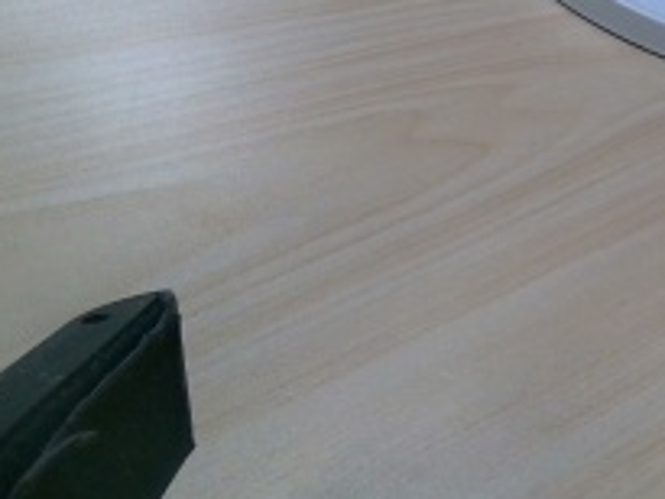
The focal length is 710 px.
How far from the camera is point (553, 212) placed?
0.196 m

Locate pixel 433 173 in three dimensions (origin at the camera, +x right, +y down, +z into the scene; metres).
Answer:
(0.029, -0.022, 0.203)

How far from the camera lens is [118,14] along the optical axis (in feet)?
0.787

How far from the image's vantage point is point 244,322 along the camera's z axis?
6.44 inches

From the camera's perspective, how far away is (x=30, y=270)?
0.169m

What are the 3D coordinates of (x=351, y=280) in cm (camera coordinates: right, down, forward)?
(0.5, 0.8, 17.4)

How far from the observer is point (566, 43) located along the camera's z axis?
0.258 m

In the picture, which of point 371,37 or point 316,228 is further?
point 371,37

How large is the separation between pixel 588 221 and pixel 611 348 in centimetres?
4.4

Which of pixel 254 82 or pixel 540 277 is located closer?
pixel 540 277

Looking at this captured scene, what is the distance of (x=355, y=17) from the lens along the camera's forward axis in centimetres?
25.3

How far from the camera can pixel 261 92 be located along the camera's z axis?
0.220 metres

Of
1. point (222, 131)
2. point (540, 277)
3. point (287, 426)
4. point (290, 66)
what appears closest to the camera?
point (287, 426)

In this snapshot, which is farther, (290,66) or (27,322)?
(290,66)

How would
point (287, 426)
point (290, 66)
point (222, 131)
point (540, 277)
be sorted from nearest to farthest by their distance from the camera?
point (287, 426)
point (540, 277)
point (222, 131)
point (290, 66)

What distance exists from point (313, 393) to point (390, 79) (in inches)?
4.69

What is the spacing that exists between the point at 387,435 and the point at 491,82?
0.452 feet

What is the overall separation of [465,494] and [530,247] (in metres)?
0.074

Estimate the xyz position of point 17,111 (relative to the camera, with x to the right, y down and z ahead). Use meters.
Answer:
(-0.083, -0.037, 0.205)

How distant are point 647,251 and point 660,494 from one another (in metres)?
0.074

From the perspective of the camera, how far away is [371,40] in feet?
0.804

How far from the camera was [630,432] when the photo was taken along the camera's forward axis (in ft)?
0.494

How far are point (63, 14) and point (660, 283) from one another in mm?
198
